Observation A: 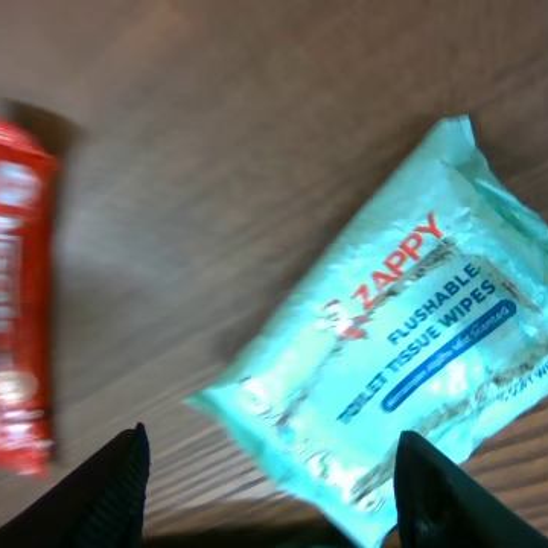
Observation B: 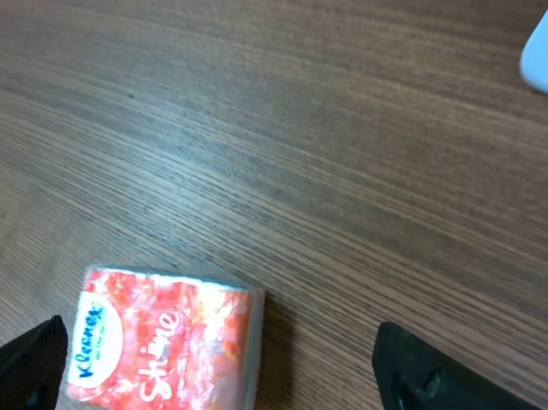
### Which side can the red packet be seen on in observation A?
left

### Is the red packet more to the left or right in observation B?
left

